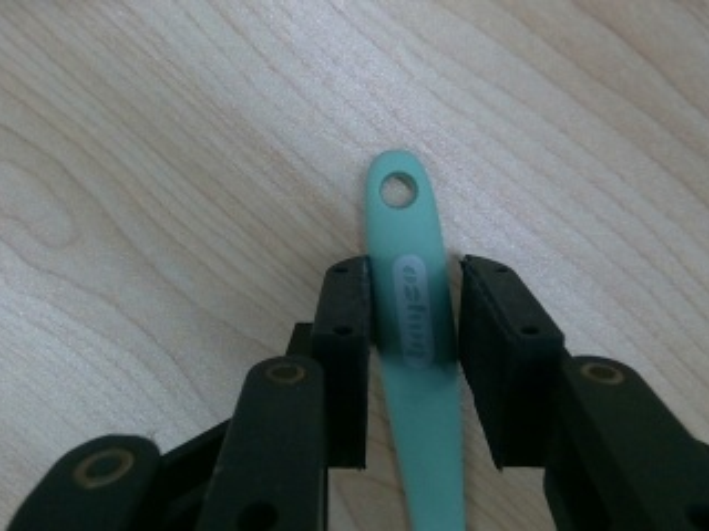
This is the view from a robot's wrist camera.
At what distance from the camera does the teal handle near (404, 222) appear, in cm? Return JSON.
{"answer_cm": 9.7}
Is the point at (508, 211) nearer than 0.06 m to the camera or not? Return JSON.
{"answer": false}
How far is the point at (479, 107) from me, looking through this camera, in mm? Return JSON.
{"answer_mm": 107}
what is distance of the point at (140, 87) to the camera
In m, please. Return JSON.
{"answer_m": 0.107}
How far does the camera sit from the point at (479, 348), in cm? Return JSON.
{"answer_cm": 8.2}
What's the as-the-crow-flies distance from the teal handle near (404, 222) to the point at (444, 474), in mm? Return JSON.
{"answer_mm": 50}
